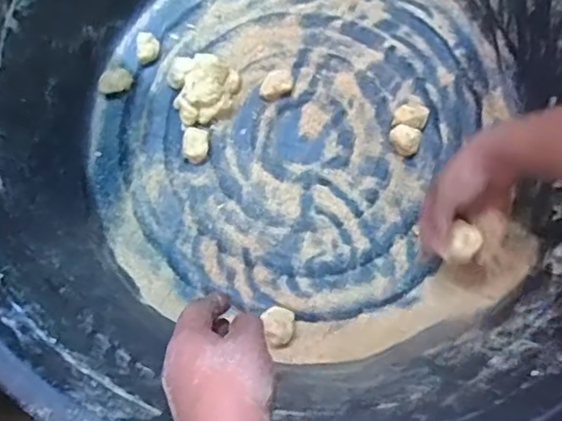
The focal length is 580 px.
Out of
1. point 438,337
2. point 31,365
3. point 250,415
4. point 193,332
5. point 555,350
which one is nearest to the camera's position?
point 250,415

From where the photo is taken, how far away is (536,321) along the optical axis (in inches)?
20.59

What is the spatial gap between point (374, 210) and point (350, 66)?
189 millimetres

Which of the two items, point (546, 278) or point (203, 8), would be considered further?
point (203, 8)

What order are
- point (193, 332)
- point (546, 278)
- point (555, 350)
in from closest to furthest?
point (193, 332)
point (555, 350)
point (546, 278)

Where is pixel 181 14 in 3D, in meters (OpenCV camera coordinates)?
(-0.128, -0.253, 0.753)

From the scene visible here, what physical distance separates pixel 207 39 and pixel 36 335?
0.44m

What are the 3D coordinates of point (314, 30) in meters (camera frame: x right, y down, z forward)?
(0.043, -0.233, 0.752)

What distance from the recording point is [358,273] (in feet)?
2.25

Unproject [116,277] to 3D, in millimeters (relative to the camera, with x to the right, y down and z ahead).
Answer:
(-184, 75, 651)

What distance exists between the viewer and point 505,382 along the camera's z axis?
0.47m

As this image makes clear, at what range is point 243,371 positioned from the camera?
32.3cm

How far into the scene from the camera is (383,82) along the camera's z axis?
73.5 centimetres

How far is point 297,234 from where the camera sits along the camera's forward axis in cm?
69.5

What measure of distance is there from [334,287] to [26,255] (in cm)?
33.6

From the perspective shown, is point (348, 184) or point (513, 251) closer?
point (513, 251)

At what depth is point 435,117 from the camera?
2.371 feet

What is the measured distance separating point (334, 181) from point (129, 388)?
358 mm

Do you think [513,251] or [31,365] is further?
[513,251]

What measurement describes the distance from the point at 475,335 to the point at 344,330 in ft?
0.51

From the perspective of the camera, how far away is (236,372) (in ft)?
1.05

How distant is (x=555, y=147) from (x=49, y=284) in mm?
449

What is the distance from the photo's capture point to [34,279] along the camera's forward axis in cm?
50.6
